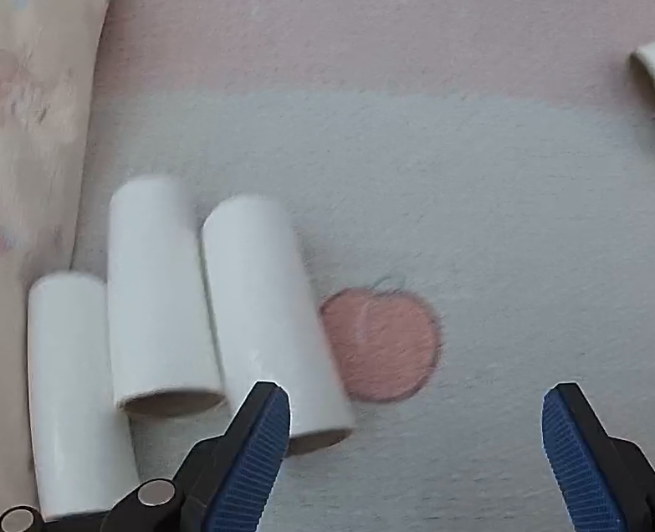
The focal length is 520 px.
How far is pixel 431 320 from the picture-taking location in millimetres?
217

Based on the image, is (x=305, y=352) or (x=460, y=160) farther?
(x=460, y=160)

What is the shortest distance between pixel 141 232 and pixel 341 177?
0.346 feet

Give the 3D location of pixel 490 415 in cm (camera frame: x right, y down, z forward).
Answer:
(6.4, 6.1, 19.3)

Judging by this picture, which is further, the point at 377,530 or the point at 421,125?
the point at 421,125

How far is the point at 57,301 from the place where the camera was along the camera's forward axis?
20.1 centimetres

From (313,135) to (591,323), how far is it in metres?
0.18

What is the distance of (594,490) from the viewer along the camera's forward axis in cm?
7.4

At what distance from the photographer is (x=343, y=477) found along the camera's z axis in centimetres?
18.9

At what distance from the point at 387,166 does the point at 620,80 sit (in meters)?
0.16

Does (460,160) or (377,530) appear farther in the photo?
(460,160)

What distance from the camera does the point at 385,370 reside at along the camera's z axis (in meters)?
0.21

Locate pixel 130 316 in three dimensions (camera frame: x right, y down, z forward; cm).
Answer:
(-7.9, 2.0, 19.3)

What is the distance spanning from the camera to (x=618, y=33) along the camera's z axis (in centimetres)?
25.9

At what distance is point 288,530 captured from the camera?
0.18 metres

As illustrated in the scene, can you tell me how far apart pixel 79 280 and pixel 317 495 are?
0.14 meters

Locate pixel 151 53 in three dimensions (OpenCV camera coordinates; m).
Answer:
(-0.117, -0.132, 0.294)

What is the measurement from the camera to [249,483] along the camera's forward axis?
91mm

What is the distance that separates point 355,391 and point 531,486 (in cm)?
8.1

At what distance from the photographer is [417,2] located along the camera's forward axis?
0.880 feet

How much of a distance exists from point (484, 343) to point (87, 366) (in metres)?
0.17
